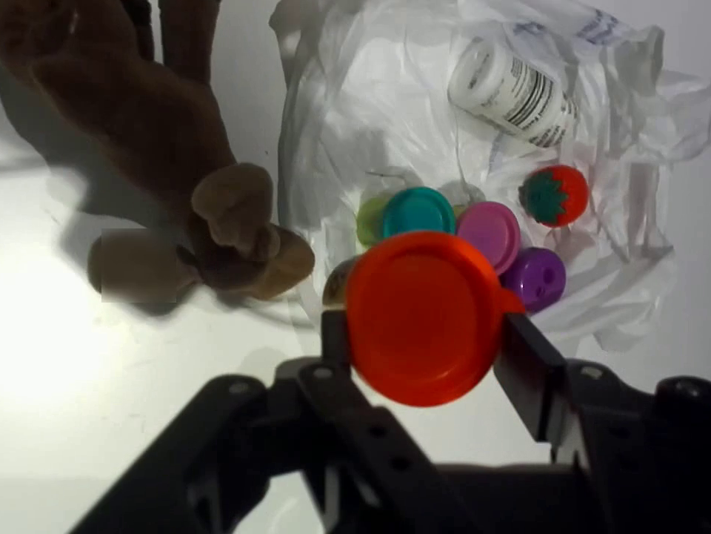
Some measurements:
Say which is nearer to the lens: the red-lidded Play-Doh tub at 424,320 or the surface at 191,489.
The surface at 191,489 is nearer.
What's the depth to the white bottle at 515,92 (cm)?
Maybe 35.8 cm.
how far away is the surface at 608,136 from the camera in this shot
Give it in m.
0.404 m or so.
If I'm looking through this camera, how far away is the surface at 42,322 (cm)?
Somewhere near 29.9 cm.
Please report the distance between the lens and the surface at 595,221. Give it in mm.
The surface at 595,221 sits about 434 mm away.
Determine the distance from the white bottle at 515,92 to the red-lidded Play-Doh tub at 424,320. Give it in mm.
Close to 250 mm.
